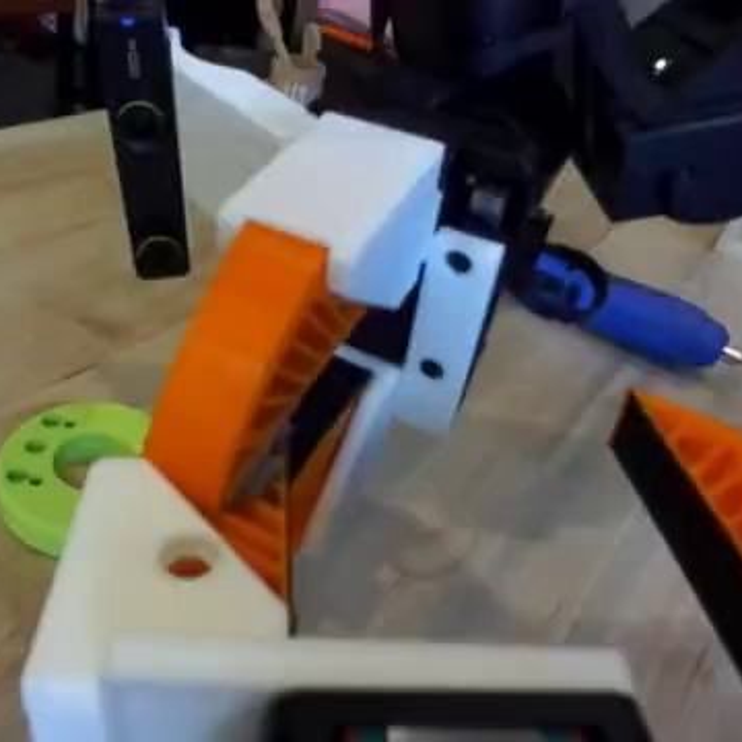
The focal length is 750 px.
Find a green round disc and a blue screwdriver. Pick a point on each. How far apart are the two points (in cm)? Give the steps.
Green round disc: at (75, 433), depth ≈ 36.1 cm
Blue screwdriver: at (658, 326), depth ≈ 52.7 cm
Gap in the image plane ≈ 37.0 cm
Depth gap = 52.7 − 36.1 = 16.6 cm
Total distance = √(gap in the image plane² + depth gap²) = √(37.0² + 16.6²) = 40.6 cm
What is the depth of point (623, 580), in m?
0.370
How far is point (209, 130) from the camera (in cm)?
27.5
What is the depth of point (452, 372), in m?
0.217
